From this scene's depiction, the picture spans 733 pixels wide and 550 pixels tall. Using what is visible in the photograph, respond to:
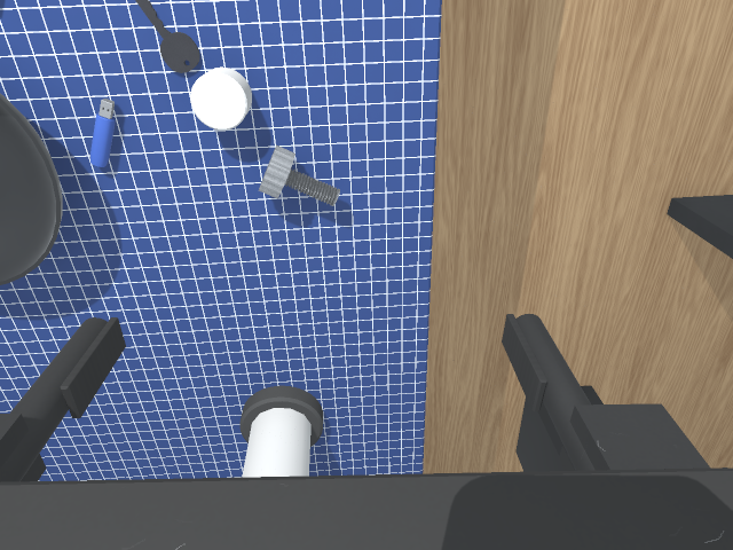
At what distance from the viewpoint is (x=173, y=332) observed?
0.48 meters

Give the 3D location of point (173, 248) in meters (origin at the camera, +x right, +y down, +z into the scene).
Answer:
(-0.172, -0.024, 0.436)

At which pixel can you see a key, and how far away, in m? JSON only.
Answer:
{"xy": [173, 42], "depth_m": 0.350}

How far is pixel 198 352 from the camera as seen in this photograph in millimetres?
496

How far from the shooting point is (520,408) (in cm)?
184.3

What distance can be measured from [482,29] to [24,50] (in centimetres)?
106.7

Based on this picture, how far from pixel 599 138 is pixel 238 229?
121.4 cm

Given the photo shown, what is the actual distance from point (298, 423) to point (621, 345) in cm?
154.8

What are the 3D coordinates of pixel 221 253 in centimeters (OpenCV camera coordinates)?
(-13.1, -1.9, 44.2)

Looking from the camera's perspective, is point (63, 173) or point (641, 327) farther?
point (641, 327)

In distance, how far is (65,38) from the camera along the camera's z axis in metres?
0.35

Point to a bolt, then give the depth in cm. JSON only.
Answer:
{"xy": [296, 180], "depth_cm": 38.5}

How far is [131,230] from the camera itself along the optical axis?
1.393 ft

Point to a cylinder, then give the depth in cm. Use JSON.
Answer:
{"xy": [221, 99], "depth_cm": 34.8}

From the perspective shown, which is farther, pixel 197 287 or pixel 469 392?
pixel 469 392

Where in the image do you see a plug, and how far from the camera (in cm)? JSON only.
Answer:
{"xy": [103, 134], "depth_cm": 37.1}

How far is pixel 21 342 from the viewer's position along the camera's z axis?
47.6 centimetres

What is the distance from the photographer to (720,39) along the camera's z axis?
1220 millimetres

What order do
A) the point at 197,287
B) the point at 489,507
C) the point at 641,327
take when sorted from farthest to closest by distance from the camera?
the point at 641,327 → the point at 197,287 → the point at 489,507

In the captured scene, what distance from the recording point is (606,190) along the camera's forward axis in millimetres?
1410

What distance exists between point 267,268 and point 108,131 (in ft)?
0.55
